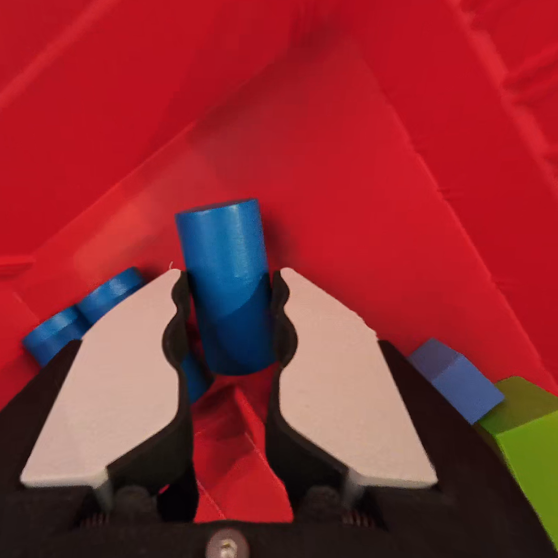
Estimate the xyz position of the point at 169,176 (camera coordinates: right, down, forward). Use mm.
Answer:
(-49, -44, 155)

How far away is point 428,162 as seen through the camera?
0.159 meters

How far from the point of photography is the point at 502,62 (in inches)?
4.28

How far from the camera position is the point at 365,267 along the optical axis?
16.8 centimetres

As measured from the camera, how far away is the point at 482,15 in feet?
0.344

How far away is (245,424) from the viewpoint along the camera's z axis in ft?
0.482

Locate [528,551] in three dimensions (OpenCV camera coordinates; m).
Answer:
(0.036, 0.040, 0.056)

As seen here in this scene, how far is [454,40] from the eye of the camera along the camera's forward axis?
116 mm

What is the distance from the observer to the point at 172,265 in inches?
6.33

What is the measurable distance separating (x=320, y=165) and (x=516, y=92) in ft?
0.221

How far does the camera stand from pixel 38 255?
15.5 cm

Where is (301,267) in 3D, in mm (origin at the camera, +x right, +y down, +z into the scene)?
(9, -5, 166)

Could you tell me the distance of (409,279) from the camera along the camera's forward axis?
170mm

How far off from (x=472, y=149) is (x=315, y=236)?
0.062 meters
